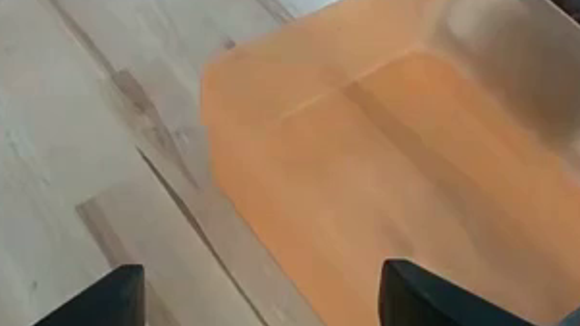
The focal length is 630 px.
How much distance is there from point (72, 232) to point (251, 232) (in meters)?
0.087

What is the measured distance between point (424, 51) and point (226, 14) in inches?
4.82

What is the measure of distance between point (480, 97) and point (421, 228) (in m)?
0.101

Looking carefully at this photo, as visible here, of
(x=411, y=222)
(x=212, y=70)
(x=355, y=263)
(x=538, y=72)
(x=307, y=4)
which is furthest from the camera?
(x=307, y=4)

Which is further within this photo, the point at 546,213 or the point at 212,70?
the point at 546,213

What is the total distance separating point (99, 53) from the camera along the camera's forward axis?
354 millimetres

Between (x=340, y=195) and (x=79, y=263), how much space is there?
135 mm

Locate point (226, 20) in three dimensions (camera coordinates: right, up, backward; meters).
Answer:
(-0.040, 0.087, -0.385)

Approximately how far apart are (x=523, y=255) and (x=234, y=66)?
17.5cm

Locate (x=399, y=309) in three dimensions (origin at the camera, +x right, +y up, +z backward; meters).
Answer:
(0.018, -0.024, -0.104)

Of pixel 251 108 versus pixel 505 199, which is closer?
pixel 251 108

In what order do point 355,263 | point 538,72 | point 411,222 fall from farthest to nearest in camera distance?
point 538,72 → point 411,222 → point 355,263

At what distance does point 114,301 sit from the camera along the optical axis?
85 mm

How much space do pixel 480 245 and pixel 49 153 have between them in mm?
226

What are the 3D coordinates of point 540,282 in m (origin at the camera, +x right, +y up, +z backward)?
(0.123, -0.060, -0.324)

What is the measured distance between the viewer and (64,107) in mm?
330

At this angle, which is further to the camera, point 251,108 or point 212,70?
point 251,108

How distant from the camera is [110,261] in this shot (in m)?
0.287

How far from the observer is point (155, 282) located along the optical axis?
0.939 feet

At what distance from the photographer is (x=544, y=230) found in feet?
1.122

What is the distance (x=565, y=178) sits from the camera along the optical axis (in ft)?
1.184

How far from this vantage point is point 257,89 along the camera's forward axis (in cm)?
31.8

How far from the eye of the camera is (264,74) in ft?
1.030
